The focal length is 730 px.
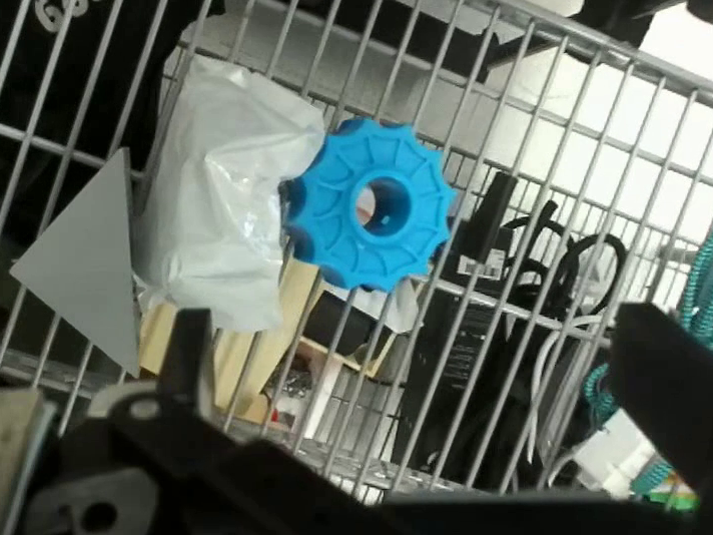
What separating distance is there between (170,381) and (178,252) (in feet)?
0.662

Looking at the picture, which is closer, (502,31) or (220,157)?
(220,157)

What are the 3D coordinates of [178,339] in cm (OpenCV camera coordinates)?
(-3.3, 1.3, 13.4)

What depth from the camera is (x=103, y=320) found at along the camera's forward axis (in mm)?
320

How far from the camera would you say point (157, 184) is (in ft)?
1.084

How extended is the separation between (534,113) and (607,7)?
0.067 m

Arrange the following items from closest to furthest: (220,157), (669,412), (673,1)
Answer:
(669,412) < (220,157) < (673,1)

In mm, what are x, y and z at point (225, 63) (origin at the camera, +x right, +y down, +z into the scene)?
(-61, -94, 335)

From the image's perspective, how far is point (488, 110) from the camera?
404 mm

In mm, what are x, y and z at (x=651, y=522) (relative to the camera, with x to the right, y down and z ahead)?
(36, 32, 95)

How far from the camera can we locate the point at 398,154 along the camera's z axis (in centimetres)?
34.6

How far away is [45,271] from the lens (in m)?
0.312

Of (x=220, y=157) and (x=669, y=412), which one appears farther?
(x=220, y=157)

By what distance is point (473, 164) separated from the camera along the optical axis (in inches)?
16.00

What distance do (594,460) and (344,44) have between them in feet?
0.828

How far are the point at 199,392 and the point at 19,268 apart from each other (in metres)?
0.220

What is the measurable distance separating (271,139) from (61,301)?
11.7 cm

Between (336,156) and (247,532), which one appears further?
(336,156)

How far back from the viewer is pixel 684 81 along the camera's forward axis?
0.405m

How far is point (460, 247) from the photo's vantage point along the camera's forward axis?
15.86 inches

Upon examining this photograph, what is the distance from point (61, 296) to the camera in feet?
1.031

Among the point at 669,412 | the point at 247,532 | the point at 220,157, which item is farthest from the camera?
the point at 220,157

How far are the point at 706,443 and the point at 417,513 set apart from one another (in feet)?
0.229
